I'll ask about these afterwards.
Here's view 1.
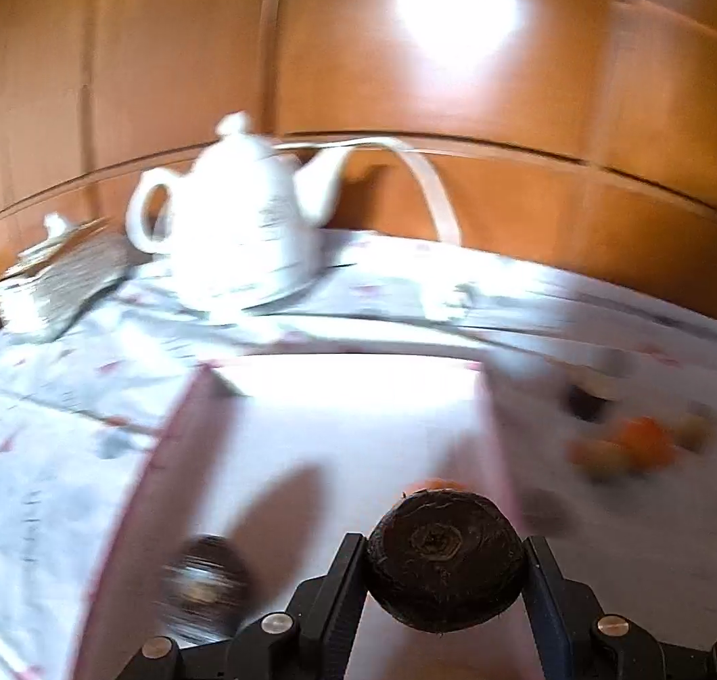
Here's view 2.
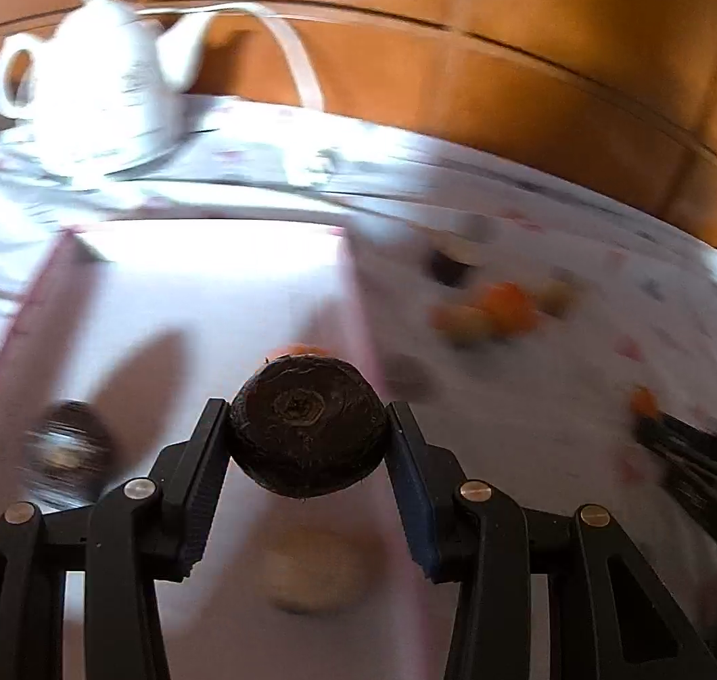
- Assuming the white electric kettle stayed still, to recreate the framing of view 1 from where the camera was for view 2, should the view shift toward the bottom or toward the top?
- Toward the top.
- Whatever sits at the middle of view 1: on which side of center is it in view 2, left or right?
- Left.
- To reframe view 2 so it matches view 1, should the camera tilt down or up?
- Up.
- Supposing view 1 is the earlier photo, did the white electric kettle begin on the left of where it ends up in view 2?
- No.
